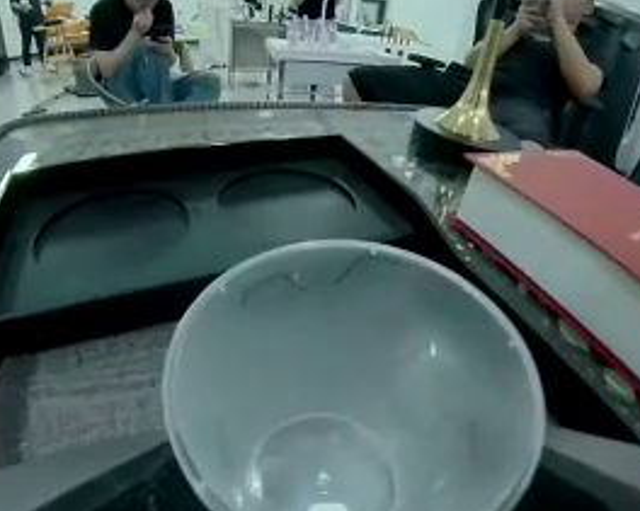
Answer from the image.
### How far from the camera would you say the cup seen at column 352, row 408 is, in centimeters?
about 10.7cm

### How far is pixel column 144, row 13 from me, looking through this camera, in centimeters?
about 143.2cm

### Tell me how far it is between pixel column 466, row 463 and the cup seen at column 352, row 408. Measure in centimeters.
about 3.7cm

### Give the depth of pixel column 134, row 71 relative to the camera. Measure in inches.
about 59.6in

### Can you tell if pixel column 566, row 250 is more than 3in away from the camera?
yep

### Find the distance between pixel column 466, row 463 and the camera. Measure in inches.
about 3.4in

